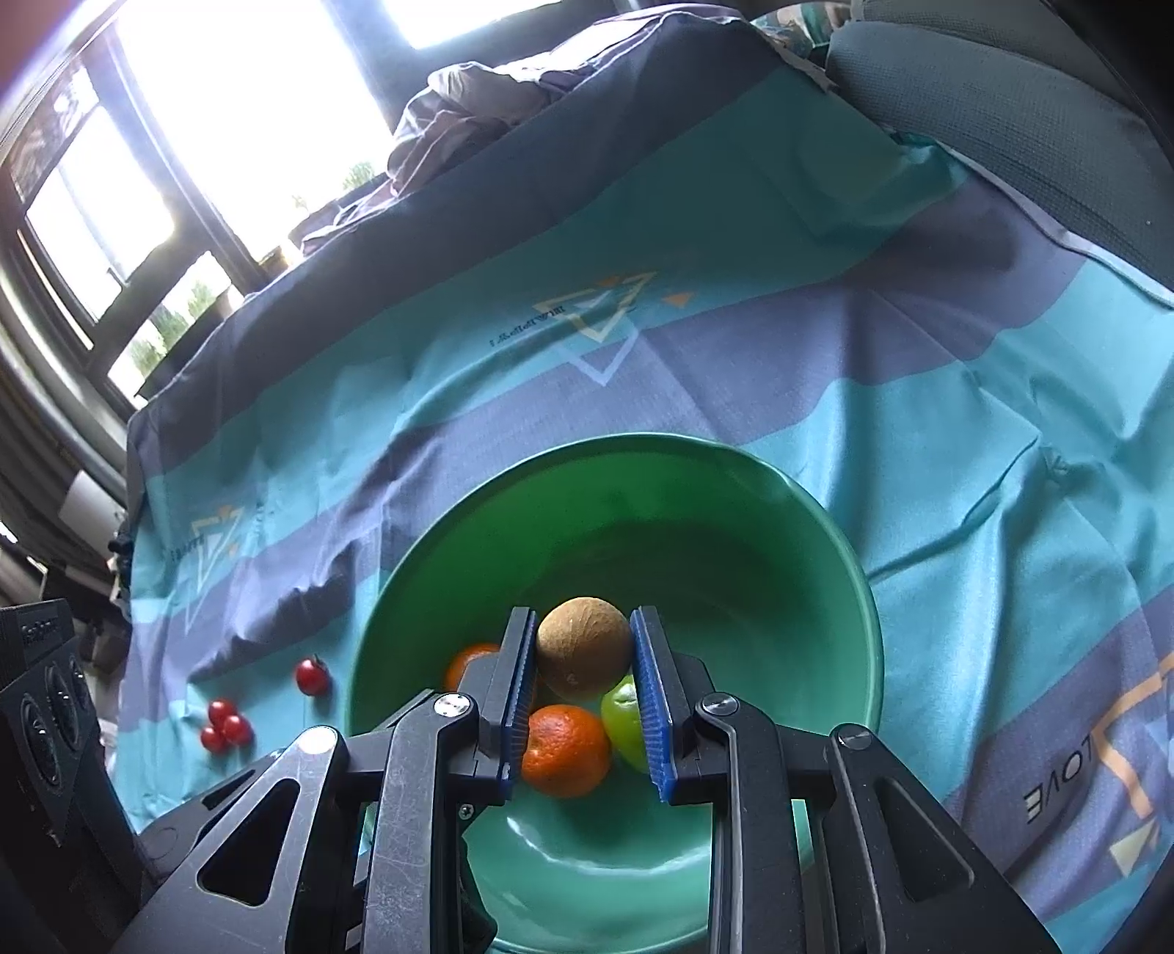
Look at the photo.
1. What's the z-distance of the small brownish fruit at 585,637 from the camera in mm?
104 mm.
2. Depth comparison between the cloth at 698,246 and the small green fruit at 617,710: which is farther?
The cloth.
3. Give your best guess for how wide the small brownish fruit at 585,637 is. Give it in mm.
25 mm.
